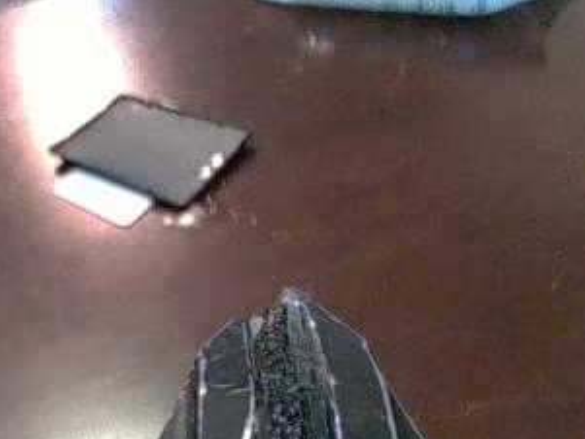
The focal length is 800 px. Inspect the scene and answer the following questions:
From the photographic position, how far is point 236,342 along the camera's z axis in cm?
9.8

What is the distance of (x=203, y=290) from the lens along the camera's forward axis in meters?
0.312

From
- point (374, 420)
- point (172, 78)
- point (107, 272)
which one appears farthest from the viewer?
point (172, 78)

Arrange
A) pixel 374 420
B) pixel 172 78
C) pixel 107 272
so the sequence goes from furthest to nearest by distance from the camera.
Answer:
1. pixel 172 78
2. pixel 107 272
3. pixel 374 420

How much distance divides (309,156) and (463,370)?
0.136 metres

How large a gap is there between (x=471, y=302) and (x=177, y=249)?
119mm

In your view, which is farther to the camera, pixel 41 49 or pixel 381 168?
pixel 41 49

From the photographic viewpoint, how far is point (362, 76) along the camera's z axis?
1.383ft

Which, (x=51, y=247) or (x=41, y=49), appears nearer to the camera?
(x=51, y=247)

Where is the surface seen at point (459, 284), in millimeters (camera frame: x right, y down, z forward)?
(61, 24, 304)

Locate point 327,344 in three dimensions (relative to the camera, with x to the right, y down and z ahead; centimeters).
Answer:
(0.4, 1.5, 9.4)

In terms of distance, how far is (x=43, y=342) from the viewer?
0.298m

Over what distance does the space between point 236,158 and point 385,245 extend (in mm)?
93

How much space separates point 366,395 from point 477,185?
272 mm

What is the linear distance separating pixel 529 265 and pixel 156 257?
147 mm

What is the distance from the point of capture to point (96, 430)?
0.867 feet

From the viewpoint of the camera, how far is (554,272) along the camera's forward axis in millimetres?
305

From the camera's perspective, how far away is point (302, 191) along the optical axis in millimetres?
353

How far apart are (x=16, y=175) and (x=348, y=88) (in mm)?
175

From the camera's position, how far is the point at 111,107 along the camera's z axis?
0.421 metres

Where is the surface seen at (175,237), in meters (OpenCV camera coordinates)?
(-0.050, 0.008, 0.338)

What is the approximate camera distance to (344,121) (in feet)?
1.283

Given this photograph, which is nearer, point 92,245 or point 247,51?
point 92,245
